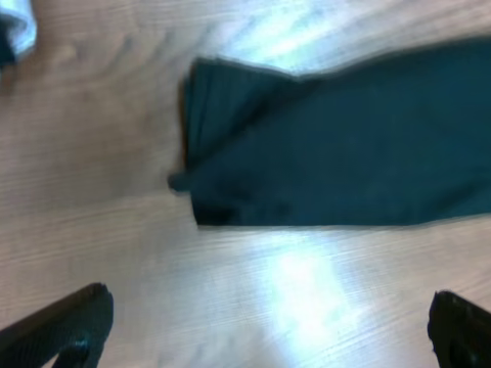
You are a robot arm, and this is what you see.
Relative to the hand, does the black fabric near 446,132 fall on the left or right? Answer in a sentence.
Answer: With the gripper as reference, the black fabric near 446,132 sits to the right.
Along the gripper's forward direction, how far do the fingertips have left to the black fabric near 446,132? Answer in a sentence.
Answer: The forward offset of the black fabric near 446,132 from the gripper's fingertips along the approach axis is 20.8 cm.
